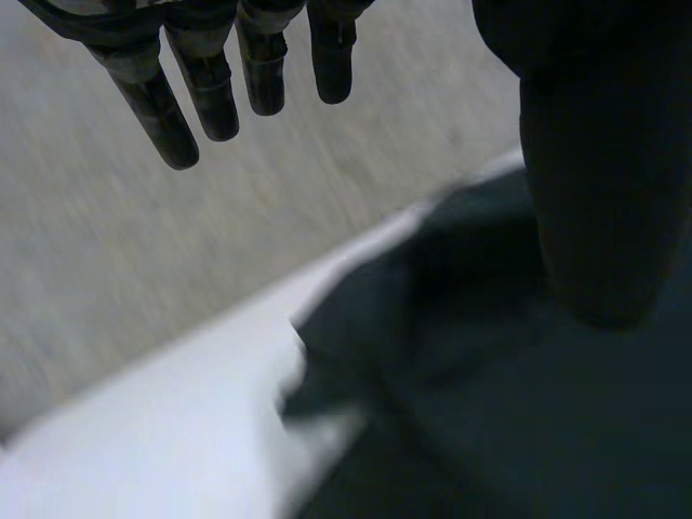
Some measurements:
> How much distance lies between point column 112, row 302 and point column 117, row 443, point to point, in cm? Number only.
20.5
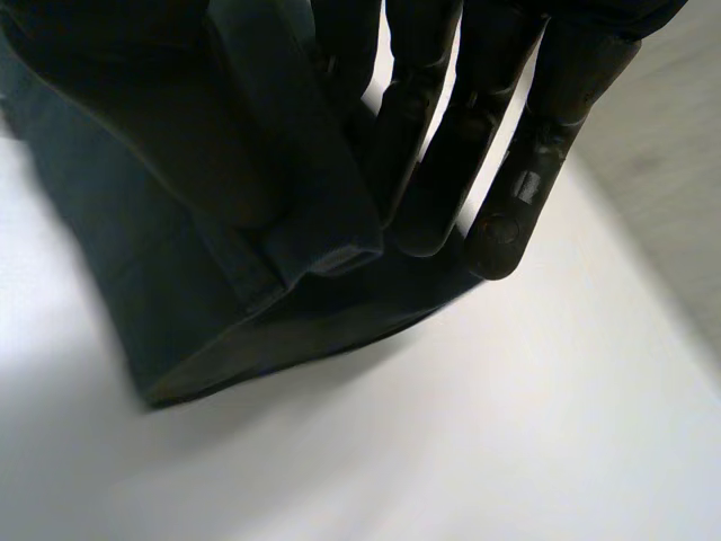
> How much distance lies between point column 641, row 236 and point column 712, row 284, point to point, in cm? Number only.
9.9
